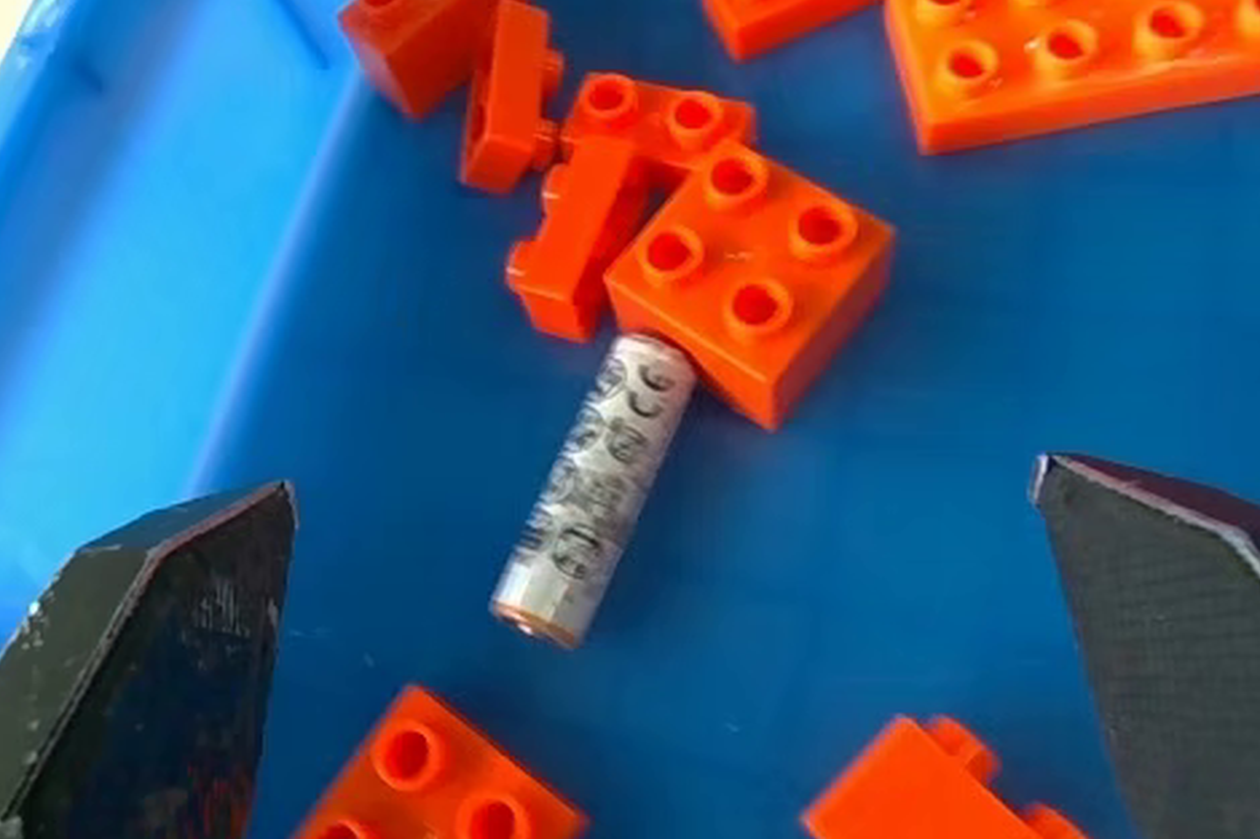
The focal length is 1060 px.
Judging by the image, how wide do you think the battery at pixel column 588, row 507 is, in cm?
1.3cm
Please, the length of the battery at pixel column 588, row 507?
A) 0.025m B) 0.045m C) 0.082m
B)
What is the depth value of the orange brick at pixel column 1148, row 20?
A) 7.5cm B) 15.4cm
B)
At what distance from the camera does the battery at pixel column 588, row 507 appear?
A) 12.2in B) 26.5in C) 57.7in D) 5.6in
D)
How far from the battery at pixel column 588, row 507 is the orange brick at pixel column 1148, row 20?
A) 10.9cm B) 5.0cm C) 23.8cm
A)
